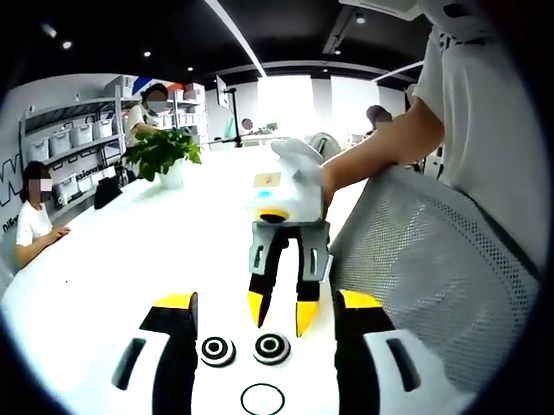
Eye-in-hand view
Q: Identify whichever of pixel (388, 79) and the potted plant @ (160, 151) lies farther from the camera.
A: Pixel (388, 79).
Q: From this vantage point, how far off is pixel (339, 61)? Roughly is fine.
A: Roughly 3.4 meters.
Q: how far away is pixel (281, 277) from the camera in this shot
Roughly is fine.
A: Roughly 0.3 meters.
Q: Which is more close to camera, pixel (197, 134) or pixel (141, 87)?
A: Pixel (141, 87).
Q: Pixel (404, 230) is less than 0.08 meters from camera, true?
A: Nope.
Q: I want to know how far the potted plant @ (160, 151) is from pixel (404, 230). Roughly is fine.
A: Roughly 0.8 meters.
